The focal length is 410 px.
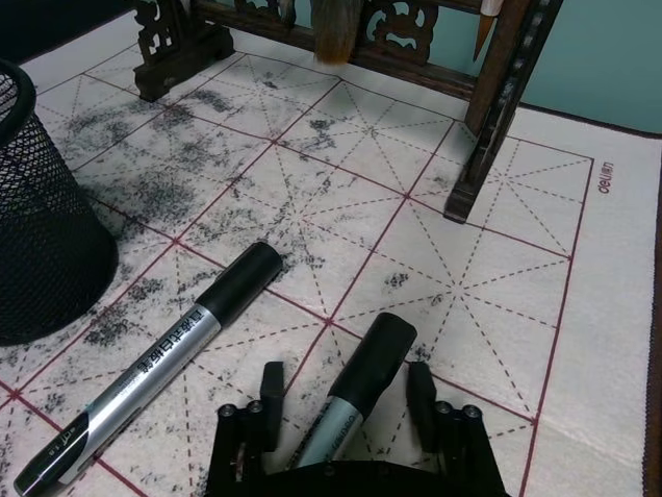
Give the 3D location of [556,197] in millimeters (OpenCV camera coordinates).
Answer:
(142, -32, 259)

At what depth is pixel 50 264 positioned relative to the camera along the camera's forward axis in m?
0.175

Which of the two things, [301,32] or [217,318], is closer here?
[217,318]

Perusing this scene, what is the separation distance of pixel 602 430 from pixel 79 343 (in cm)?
23.5

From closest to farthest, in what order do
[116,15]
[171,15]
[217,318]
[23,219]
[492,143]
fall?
[23,219], [217,318], [492,143], [171,15], [116,15]

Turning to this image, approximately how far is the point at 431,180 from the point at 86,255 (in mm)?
202

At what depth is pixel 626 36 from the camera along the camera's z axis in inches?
10.97

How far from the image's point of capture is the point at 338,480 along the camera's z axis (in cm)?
10.7

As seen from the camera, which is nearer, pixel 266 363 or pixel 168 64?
pixel 266 363

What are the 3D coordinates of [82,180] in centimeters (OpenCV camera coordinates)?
(-16.0, -4.4, 26.1)

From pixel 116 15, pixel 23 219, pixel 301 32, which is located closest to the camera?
pixel 23 219

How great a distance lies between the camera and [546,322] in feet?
0.663

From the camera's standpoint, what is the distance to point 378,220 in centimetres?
24.3

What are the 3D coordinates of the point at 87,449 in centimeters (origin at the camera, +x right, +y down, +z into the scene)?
(-9.2, 7.6, 15.2)

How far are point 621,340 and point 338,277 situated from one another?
0.460 ft

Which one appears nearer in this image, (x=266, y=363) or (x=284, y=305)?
(x=266, y=363)

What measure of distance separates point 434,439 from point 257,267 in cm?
11.1

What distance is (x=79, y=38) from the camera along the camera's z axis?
1.236ft

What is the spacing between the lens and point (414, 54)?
241 mm

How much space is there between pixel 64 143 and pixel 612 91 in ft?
1.308

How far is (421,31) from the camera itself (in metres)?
0.231

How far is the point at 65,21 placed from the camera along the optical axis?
398 millimetres

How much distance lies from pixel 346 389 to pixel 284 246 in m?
0.093
